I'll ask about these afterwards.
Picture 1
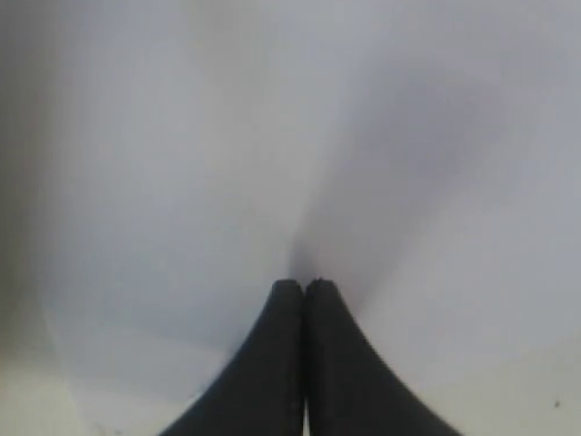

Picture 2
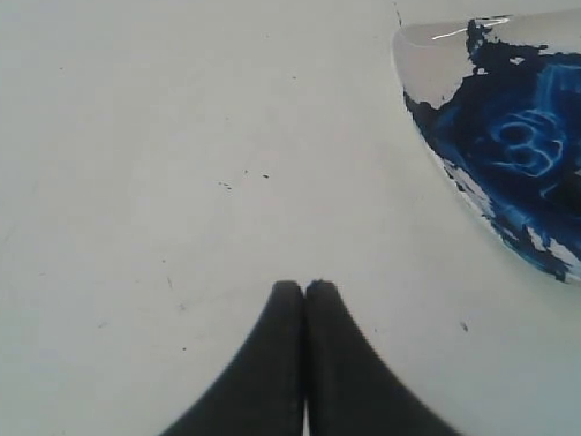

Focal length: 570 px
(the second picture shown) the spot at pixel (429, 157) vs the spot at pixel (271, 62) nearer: the spot at pixel (429, 157)
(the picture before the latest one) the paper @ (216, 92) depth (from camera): 11.8cm
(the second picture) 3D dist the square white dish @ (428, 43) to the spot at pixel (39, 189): 27.8cm
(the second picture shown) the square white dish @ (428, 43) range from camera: 40.5cm
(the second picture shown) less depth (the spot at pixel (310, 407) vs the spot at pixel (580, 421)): the spot at pixel (310, 407)
